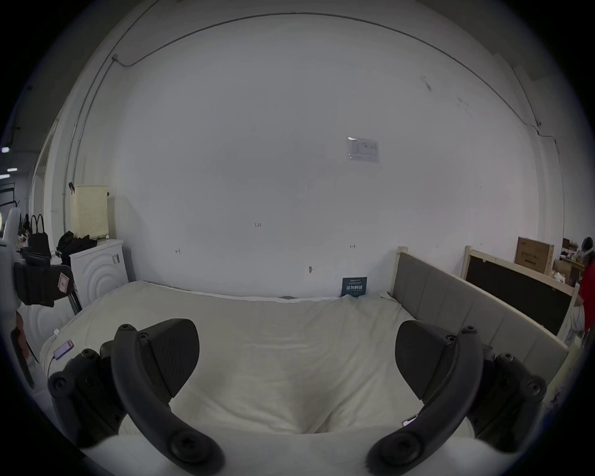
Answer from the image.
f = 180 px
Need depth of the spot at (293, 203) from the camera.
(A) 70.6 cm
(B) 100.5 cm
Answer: B
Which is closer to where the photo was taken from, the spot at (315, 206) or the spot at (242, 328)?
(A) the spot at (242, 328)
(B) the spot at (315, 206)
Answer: A
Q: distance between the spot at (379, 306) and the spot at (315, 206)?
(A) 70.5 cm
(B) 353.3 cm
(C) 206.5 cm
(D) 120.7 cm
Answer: A
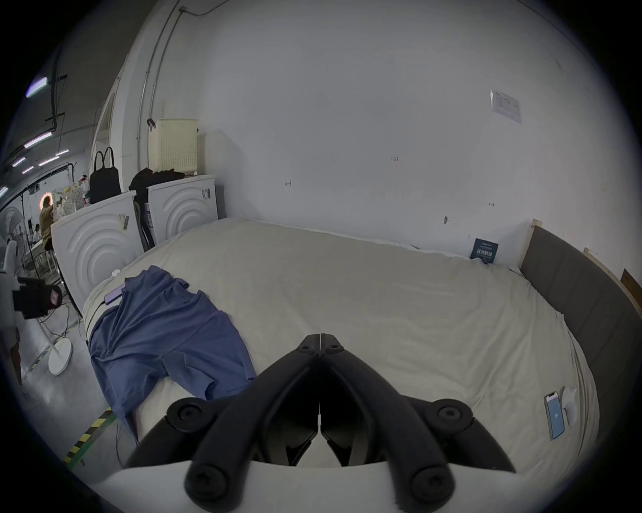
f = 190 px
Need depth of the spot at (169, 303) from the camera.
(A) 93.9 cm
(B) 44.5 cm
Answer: B
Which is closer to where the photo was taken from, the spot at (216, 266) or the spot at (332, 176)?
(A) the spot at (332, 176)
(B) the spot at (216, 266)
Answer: B
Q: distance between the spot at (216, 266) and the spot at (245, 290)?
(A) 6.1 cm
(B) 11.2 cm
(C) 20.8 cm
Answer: C
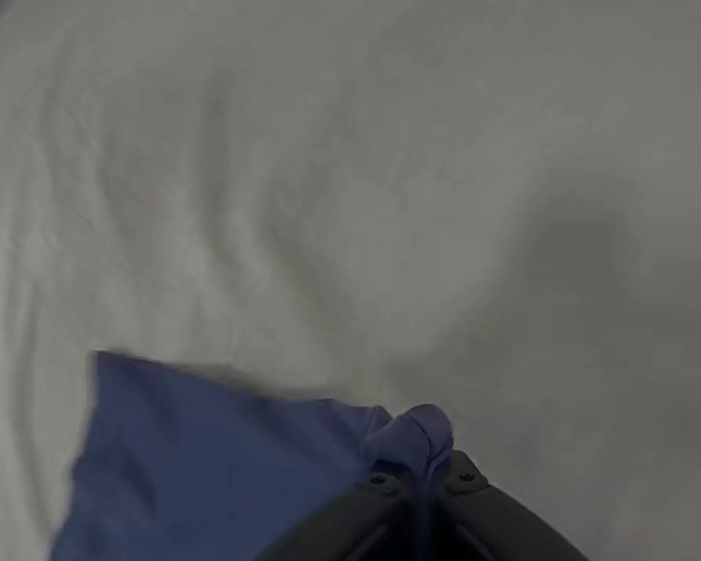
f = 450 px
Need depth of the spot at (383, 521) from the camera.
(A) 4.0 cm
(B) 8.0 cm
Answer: B
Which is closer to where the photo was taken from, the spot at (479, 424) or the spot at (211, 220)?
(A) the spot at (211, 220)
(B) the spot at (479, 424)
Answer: B
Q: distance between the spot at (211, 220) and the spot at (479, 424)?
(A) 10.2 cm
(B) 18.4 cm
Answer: B
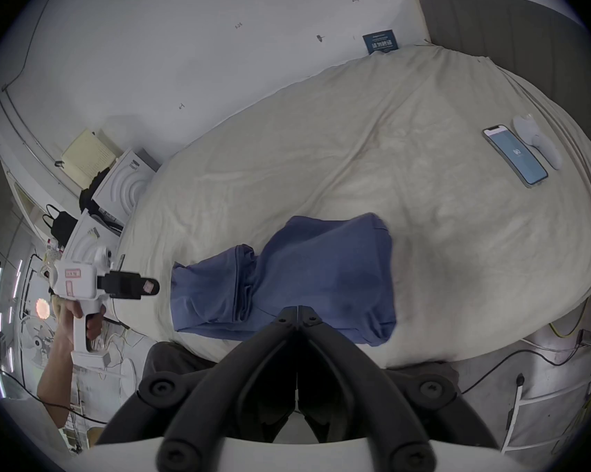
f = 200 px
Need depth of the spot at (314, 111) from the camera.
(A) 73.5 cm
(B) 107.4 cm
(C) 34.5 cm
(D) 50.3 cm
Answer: D
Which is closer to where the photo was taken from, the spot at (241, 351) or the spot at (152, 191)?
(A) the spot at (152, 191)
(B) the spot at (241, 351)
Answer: B
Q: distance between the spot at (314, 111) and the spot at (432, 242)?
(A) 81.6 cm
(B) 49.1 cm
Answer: B
